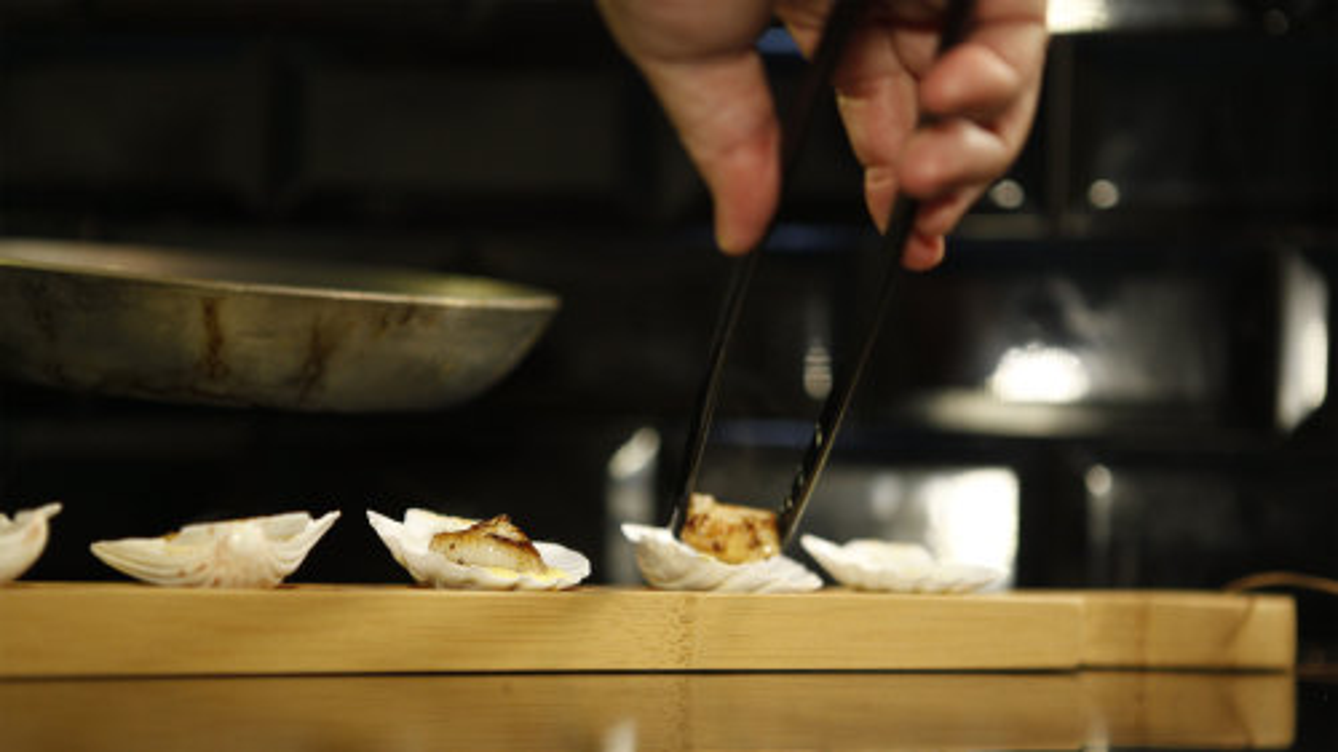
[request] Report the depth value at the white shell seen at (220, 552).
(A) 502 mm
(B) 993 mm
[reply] B
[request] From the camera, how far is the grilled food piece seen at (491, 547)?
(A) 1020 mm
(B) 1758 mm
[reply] A
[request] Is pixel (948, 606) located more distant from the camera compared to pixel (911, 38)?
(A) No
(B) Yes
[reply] B
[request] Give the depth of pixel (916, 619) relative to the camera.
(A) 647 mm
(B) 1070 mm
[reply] B
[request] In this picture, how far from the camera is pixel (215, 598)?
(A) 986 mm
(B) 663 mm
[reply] A
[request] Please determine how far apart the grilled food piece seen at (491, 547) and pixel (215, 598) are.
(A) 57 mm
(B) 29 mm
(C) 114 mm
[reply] C
